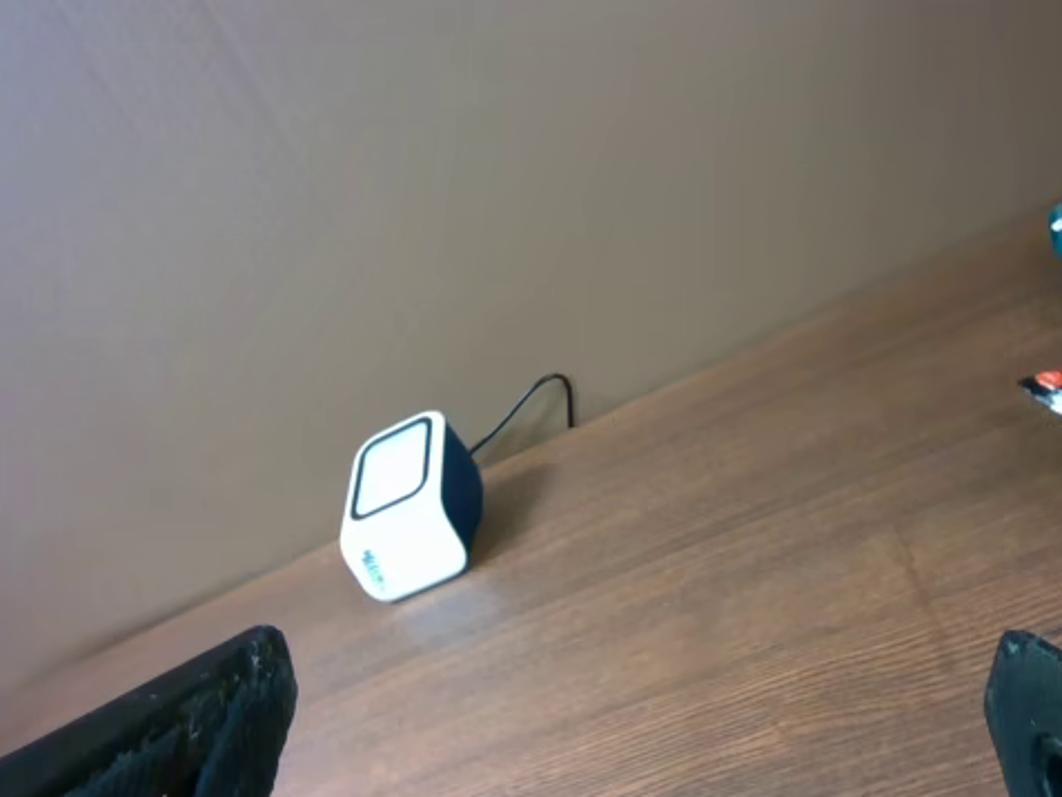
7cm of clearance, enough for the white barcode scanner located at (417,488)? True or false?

false

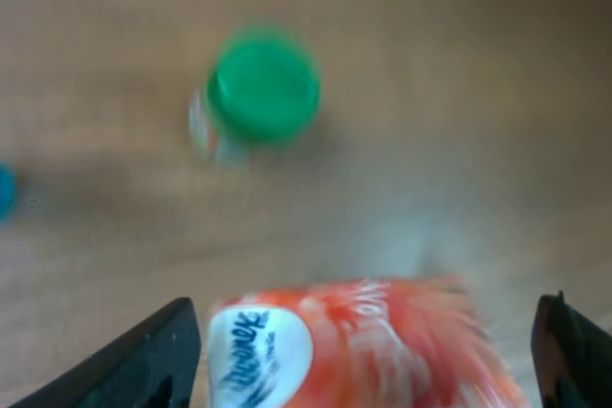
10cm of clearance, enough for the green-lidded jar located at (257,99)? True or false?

true

